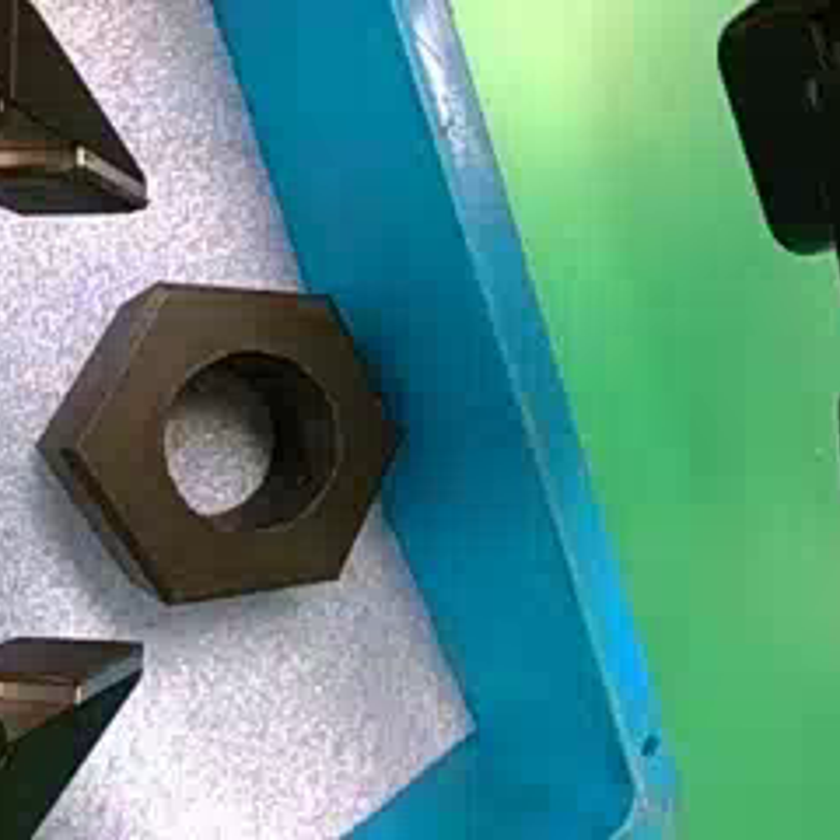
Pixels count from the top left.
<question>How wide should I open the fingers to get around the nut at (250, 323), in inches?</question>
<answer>3.7</answer>
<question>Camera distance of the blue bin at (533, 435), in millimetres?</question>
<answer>217</answer>
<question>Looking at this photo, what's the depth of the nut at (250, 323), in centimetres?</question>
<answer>22.7</answer>
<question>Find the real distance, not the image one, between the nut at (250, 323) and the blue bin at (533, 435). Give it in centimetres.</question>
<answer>9.1</answer>
